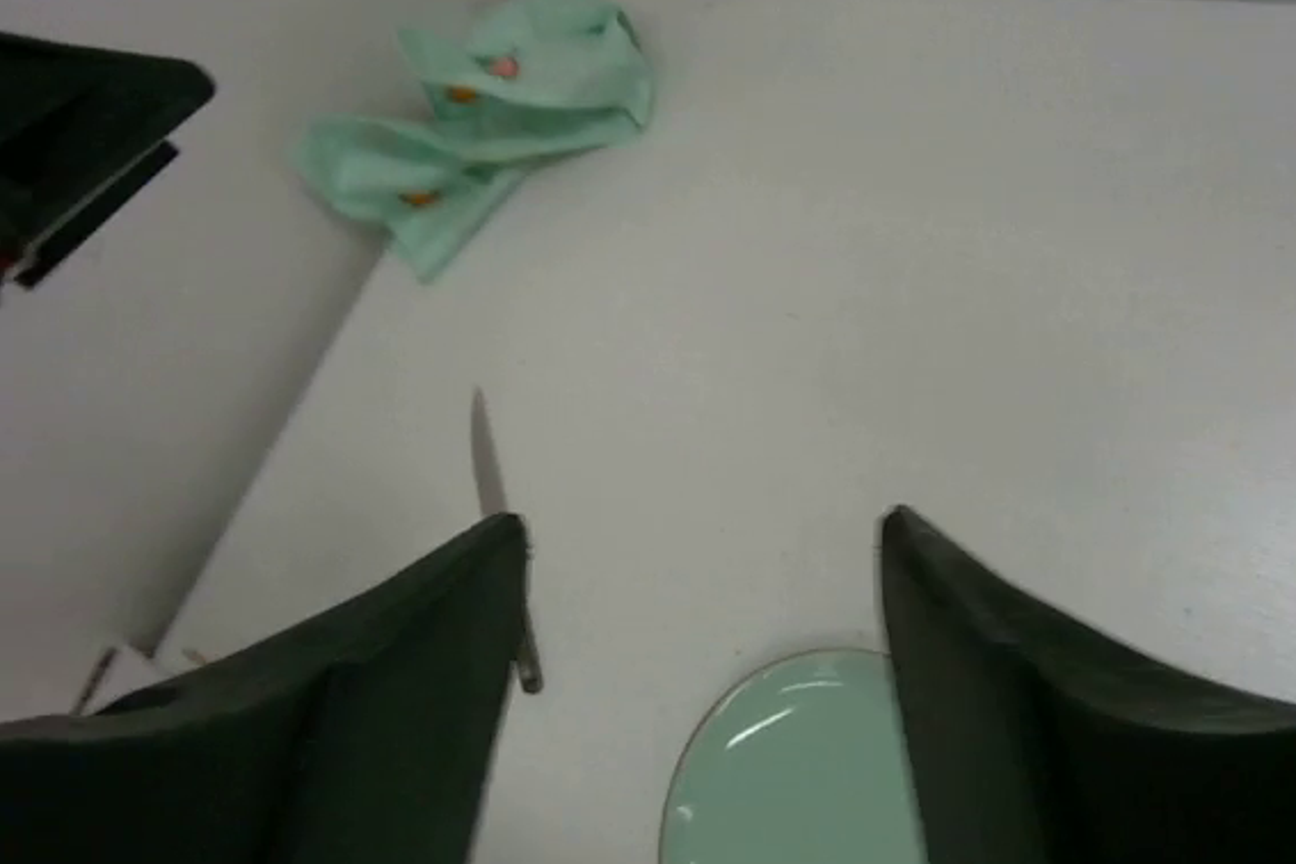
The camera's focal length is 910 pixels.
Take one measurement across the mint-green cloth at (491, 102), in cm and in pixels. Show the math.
Actual size ≈ 28.8 cm
Edges: (338, 210), (620, 12)
Size in pixels = sqrt((620 - 338)^2 + (210 - 12)^2) = 345 px
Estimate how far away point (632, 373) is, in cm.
62.3
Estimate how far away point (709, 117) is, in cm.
68.4
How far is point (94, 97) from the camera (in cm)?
27.8
